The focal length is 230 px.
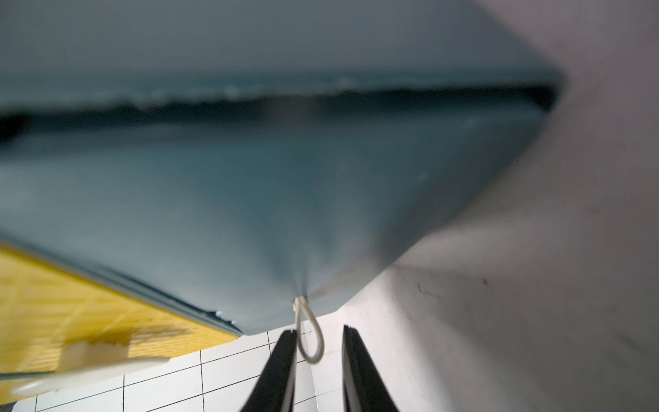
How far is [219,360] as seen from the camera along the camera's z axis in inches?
22.77

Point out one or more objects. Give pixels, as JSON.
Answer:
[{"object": "teal bottom drawer", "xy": [285, 196]}]

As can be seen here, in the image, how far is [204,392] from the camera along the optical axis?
553 mm

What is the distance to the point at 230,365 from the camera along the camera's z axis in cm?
57.9

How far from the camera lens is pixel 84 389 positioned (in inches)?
20.74

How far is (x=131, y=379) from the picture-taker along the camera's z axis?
54.2 centimetres

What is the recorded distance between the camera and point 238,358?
23.11 inches

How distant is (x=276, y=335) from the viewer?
2.042 feet

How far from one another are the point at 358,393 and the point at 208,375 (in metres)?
0.670

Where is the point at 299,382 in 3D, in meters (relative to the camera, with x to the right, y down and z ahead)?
(-0.056, 0.425, 0.594)

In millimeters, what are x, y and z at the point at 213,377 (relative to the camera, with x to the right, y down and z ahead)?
(-265, 392, 565)

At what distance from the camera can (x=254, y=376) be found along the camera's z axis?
1.905 feet
